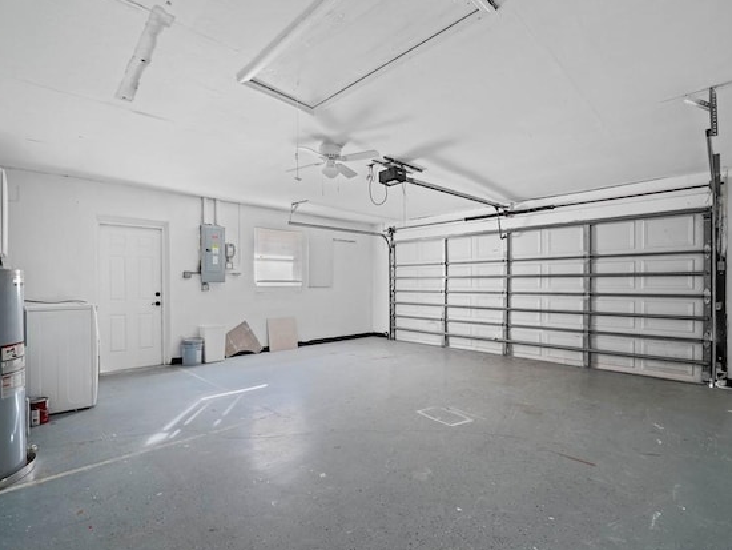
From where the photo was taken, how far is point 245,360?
6076 millimetres

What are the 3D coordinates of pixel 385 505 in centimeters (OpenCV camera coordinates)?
(10, 132, 207)

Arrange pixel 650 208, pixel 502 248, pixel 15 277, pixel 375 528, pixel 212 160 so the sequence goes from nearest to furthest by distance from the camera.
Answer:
pixel 375 528, pixel 15 277, pixel 212 160, pixel 650 208, pixel 502 248

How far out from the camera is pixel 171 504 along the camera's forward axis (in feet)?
6.63

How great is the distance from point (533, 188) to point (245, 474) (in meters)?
5.57

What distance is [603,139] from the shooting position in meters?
3.96

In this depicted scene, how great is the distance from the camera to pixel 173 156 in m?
4.16

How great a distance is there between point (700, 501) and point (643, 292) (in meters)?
4.00

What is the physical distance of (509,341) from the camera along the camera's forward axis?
6.80 metres

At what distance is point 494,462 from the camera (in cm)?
263

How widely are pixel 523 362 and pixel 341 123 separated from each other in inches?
193

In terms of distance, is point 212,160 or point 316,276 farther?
point 316,276

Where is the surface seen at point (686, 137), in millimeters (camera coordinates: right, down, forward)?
(3144, -1343, 3934)

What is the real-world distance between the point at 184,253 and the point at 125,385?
7.49ft

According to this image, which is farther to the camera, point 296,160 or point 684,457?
point 296,160

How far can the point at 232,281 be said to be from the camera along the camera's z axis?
21.4 ft

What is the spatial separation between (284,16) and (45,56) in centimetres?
163

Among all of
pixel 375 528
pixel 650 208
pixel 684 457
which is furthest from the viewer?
pixel 650 208

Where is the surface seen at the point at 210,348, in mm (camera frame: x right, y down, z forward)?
(-2553, 1203, 5872)

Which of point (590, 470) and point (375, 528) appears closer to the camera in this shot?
point (375, 528)

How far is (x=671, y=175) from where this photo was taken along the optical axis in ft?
17.2

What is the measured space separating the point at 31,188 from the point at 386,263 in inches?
256

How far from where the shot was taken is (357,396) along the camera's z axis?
417 centimetres
